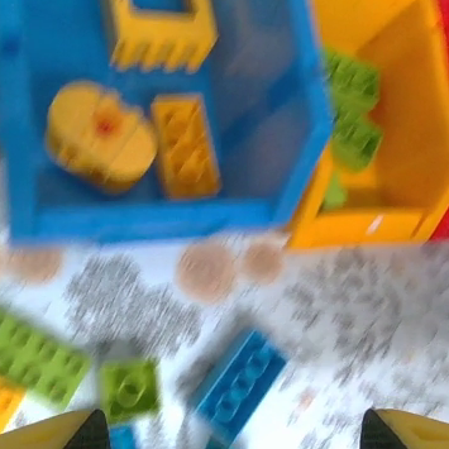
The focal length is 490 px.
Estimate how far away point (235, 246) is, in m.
0.337
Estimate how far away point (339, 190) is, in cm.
33.8
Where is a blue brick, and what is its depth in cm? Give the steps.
Pixel: (230, 393)
Opposite edges: (209, 422), (269, 342)
Span in the image = sqrt((269 - 209)^2 + (422 - 342)^2) = 100 px
True span ≈ 6.1 cm
Depth = focal length * true span / span in the image = 490 * 6.1 / 100 = 29.9 cm
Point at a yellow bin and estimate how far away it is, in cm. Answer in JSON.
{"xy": [377, 18], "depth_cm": 36.2}
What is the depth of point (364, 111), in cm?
38.0
